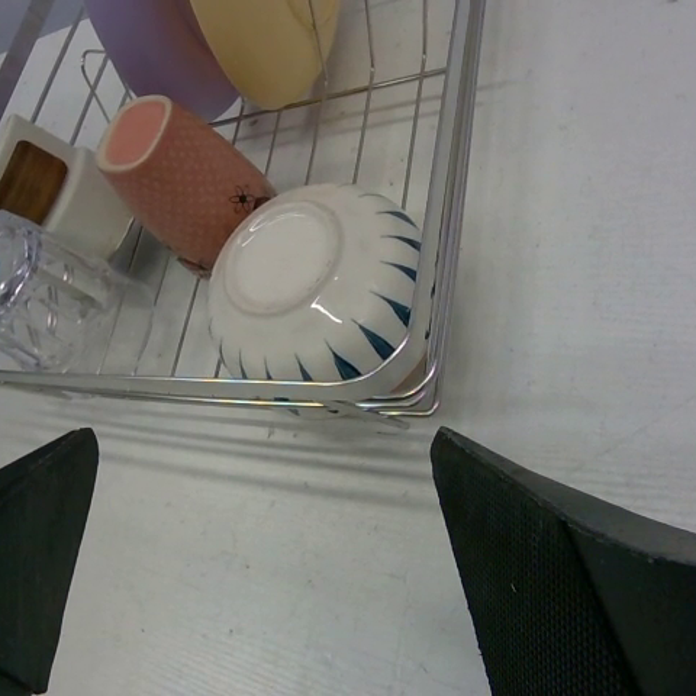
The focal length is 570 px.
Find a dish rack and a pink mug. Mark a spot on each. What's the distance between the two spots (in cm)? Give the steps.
Dish rack: pixel (384, 123), depth: about 34.4 cm
Pink mug: pixel (181, 177), depth: about 26.2 cm
Difference in the image plane: about 12.5 cm
Depth difference = 34.4 - 26.2 = 8.2 cm
Total distance = sqrt(difference in the image plane^2 + depth difference^2) = sqrt(12.5^2 + 8.2^2) = 14.9 cm
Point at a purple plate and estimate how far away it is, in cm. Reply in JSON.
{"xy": [152, 39], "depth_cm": 28.5}
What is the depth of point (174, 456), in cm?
32.7
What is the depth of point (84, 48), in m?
0.593
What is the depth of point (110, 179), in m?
0.266
